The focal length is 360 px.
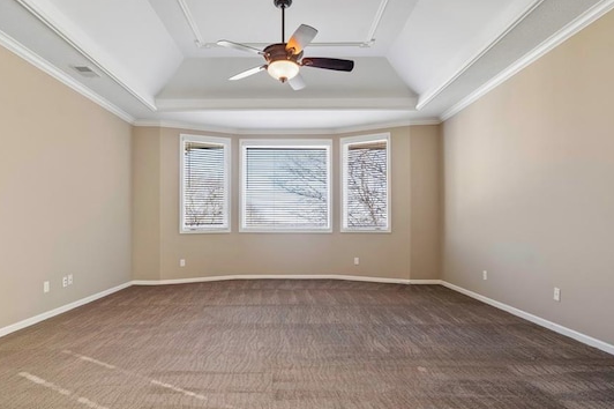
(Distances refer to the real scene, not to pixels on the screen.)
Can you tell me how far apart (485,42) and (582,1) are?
0.82 meters

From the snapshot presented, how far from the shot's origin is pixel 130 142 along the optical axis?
5.80 metres

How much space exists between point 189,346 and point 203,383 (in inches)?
30.1

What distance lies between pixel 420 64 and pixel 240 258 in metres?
4.25

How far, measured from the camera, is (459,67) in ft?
14.0

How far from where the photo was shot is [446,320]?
396 centimetres

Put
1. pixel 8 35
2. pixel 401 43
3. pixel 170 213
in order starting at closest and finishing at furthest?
pixel 8 35, pixel 401 43, pixel 170 213

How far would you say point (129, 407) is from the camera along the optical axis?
2.00 m

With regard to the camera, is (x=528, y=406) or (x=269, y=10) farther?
(x=269, y=10)

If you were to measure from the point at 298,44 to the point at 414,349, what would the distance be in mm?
2843

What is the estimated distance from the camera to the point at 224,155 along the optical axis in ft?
21.4

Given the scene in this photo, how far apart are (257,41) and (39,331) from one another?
4045 millimetres

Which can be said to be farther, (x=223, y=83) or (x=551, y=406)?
(x=223, y=83)

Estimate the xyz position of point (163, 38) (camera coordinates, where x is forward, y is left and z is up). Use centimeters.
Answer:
(434, 179, 205)

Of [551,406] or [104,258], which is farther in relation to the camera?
[104,258]

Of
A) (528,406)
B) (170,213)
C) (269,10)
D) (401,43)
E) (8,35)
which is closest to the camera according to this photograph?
(528,406)

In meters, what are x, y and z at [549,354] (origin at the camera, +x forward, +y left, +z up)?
(2.99, -1.96, -1.21)

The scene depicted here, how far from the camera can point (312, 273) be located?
21.4 ft

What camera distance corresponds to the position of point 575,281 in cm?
338

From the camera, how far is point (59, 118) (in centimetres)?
401

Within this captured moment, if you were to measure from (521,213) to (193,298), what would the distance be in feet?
13.8

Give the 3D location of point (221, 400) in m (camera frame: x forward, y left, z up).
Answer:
(2.11, 0.53, -1.19)

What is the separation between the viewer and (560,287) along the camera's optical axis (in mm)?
3551
